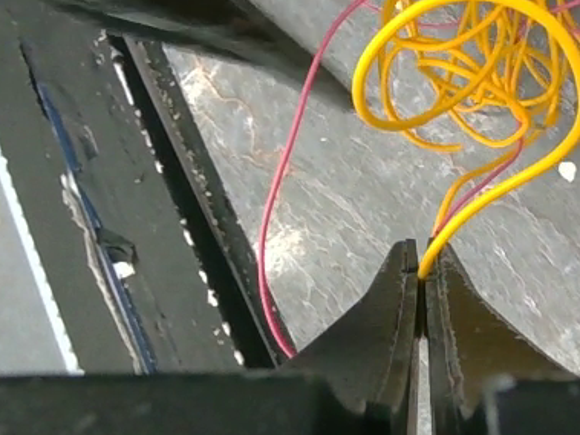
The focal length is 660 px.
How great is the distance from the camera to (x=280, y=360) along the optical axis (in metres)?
0.33

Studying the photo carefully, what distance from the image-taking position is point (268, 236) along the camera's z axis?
12.52 inches

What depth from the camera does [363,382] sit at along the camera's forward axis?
75 millimetres

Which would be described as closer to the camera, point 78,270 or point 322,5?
point 322,5

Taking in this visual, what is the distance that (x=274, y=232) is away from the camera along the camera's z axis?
0.32 m

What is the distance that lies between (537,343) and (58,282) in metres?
0.29

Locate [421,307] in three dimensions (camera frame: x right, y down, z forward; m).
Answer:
(0.021, 0.015, 0.106)

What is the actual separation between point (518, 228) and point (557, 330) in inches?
1.56

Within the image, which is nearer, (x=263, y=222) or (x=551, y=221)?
(x=551, y=221)

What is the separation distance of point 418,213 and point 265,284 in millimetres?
89

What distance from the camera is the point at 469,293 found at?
10.7 centimetres

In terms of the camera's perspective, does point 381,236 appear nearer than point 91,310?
Yes

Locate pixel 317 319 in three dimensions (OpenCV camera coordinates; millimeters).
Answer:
(14, 45, 303)

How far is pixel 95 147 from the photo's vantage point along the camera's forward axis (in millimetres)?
394

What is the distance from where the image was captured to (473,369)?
76mm

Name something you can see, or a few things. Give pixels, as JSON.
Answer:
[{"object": "red strand", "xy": [273, 193]}]

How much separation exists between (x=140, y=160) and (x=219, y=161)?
0.06 m

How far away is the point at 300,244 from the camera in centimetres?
30.6
